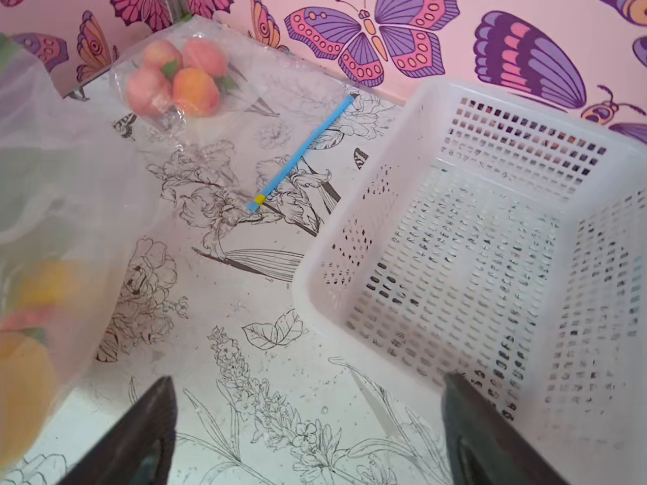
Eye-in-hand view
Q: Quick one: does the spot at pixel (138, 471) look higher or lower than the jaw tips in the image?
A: lower
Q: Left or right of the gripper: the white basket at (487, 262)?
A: right
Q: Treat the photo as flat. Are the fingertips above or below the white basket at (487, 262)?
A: below
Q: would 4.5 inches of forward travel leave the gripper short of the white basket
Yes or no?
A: yes
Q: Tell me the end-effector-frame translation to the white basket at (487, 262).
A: right 8.2 inches / down 6.0 inches / forward 10.7 inches
